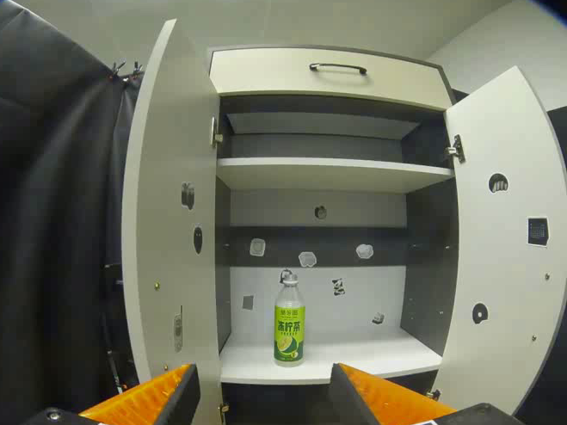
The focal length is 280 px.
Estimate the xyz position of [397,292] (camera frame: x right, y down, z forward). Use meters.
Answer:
(0.318, 0.236, 0.678)

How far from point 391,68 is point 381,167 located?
266mm

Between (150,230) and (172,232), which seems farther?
(172,232)

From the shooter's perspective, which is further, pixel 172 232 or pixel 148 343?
pixel 172 232

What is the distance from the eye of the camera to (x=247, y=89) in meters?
0.474

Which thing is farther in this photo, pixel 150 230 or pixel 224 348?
pixel 224 348

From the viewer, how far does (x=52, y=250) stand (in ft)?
1.653

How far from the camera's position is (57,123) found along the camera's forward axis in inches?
20.14

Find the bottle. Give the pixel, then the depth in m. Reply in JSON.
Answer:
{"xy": [289, 320], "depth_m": 0.469}

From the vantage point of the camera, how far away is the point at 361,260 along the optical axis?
0.686 meters

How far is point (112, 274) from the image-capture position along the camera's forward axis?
2.336ft

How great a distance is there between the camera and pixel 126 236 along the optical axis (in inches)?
7.41

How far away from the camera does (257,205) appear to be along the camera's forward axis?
697mm

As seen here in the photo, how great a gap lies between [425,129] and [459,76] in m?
1.888

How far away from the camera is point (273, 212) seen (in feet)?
2.284

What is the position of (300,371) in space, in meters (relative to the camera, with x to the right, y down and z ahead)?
(0.039, 0.341, 0.443)

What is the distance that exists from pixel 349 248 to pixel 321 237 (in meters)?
0.082

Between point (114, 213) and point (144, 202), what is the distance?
0.682 metres

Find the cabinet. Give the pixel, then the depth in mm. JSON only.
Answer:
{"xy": [328, 71], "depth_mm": 481}
